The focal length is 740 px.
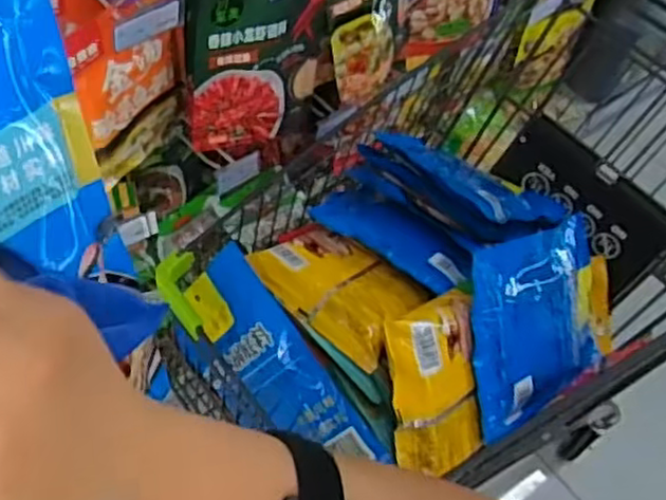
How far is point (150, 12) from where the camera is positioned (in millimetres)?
726

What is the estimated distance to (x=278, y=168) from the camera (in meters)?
1.373

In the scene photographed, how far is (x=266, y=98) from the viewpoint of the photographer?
1.006 metres

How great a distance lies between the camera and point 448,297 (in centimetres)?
74.9

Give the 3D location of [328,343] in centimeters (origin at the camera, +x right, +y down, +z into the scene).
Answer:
(-0.8, 9.1, 76.1)

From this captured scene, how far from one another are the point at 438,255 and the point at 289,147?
2.062 feet

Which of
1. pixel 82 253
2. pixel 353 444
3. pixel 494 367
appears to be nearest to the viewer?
pixel 82 253

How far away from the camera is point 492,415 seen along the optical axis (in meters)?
0.760

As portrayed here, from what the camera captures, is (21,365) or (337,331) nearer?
(21,365)

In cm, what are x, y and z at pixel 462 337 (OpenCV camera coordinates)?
(11.6, 7.9, 72.5)

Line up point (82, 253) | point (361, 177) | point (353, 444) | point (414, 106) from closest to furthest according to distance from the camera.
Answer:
point (82, 253) → point (353, 444) → point (361, 177) → point (414, 106)

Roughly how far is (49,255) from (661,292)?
33.93 inches

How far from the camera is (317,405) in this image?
0.697 meters

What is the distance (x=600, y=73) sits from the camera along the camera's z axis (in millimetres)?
1675

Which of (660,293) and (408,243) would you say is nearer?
(408,243)

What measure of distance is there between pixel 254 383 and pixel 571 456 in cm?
96.6

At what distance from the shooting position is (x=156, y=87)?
0.920 meters

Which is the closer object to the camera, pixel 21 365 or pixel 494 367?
pixel 21 365

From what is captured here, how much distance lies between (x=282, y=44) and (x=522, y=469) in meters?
0.974

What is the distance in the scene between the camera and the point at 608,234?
1018 millimetres

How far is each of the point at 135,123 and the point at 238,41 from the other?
17.0cm

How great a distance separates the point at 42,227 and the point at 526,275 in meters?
0.579

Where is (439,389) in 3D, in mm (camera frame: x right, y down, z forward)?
(91, 123, 704)
